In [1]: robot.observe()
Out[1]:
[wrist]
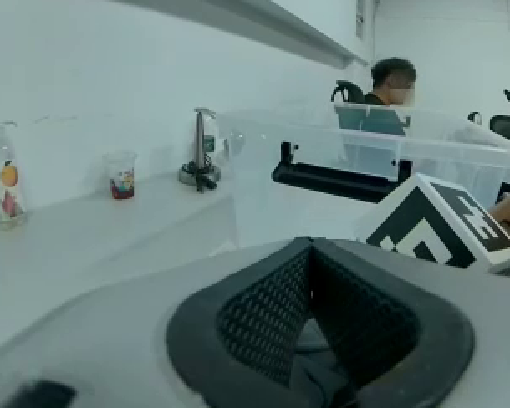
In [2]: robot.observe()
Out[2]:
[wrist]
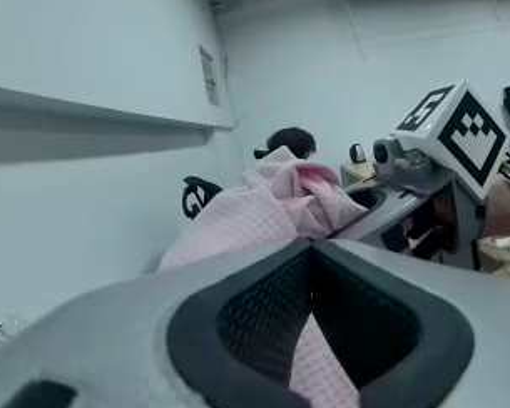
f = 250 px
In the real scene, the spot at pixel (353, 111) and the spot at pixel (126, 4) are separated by 258.7 cm, point to point.
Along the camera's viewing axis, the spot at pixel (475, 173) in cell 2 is 12.7 cm out.
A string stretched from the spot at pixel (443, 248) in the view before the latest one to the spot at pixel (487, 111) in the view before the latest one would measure 339.0 cm.
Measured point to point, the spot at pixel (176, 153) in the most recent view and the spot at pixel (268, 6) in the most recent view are 231.3 cm apart.
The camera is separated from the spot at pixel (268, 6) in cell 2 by 251.1 cm.
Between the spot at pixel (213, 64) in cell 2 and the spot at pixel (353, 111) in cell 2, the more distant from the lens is the spot at pixel (353, 111) in cell 2.
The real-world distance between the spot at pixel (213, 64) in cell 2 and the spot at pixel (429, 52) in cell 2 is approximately 277.2 cm.
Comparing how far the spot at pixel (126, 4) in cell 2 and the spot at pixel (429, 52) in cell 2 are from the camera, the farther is the spot at pixel (429, 52) in cell 2.
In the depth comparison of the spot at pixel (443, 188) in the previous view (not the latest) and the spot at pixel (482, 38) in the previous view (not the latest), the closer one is the spot at pixel (443, 188) in the previous view (not the latest).
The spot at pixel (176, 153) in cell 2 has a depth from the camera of 173.9 cm.
